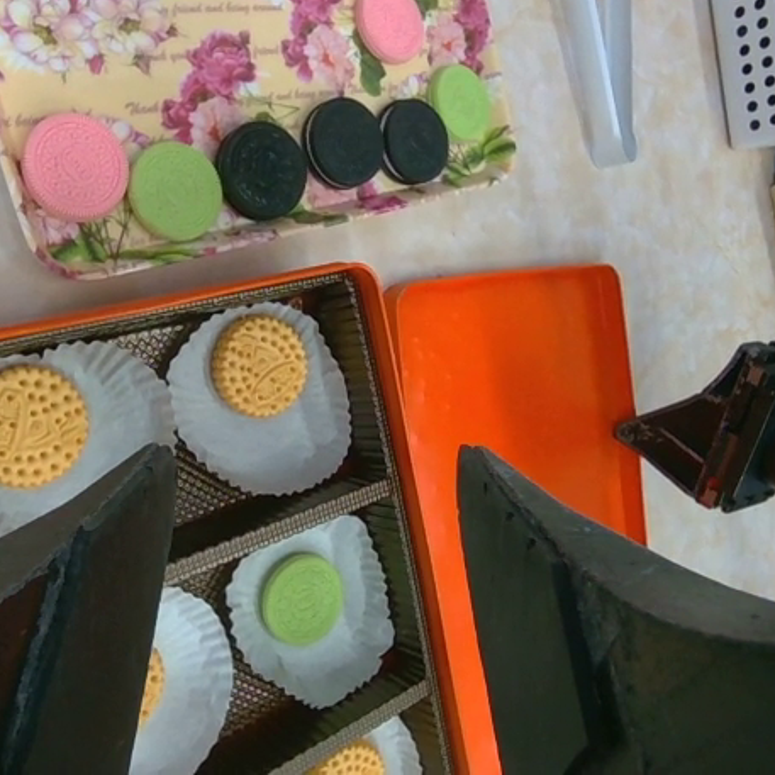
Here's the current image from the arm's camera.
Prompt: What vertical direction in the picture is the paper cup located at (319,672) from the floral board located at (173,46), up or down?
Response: Down

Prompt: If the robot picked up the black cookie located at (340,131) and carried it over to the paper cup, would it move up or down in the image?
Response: Down

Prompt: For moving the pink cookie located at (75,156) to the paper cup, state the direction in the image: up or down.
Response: Down

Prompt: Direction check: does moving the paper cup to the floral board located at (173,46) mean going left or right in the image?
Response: Left

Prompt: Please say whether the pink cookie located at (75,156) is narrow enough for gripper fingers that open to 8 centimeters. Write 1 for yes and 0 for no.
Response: 1

